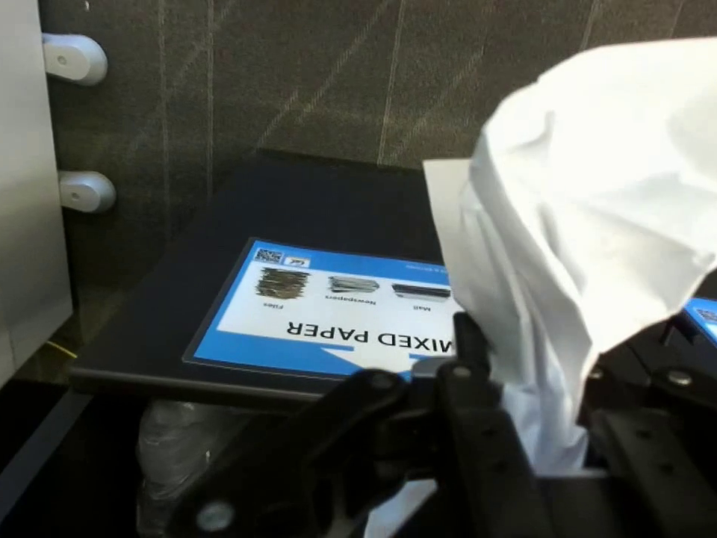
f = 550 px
Measured from the camera, the spot at pixel (x=146, y=196) sits behind the spot at pixel (x=234, y=23) by 151 millimeters.
The spot at pixel (x=440, y=105) has a depth from the camera of 960 millimeters.
Between the spot at pixel (x=234, y=23) and the spot at pixel (x=31, y=441), the distance is 767 millimeters.
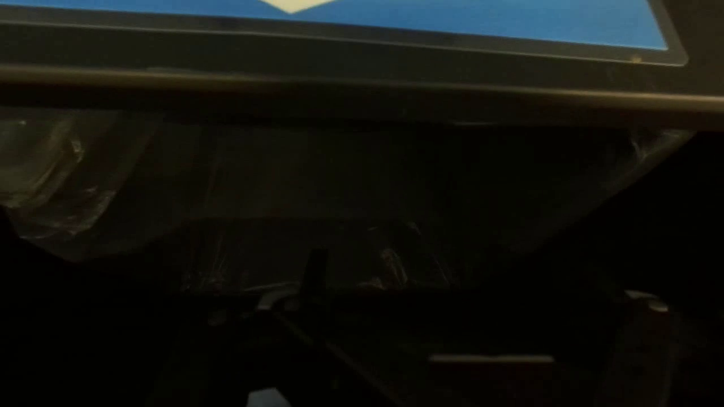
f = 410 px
Measured from the camera, the spot at pixel (x=358, y=275) sits behind the spot at pixel (x=111, y=123) by 239 millimeters.
The spot at pixel (x=16, y=97) has a depth from the camera of 134 millimeters.
Between the spot at pixel (x=111, y=123) and the spot at pixel (x=358, y=275), the distance is 318 millimeters.
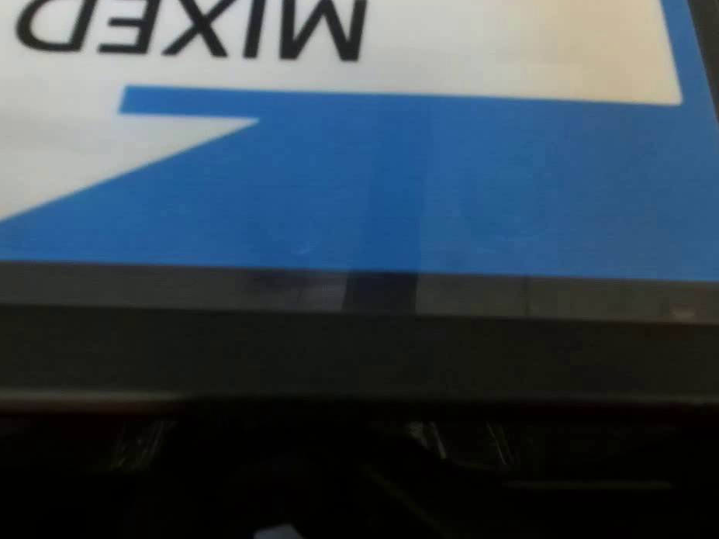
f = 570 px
Measured from the camera, the spot at pixel (x=433, y=73) sits behind the spot at pixel (x=212, y=387) by 22 millimeters.
The spot at pixel (x=195, y=178) has a depth from the camera of 111 millimeters.
Between the spot at pixel (x=413, y=74) and the spot at pixel (x=212, y=387), the distance is 74 millimeters.
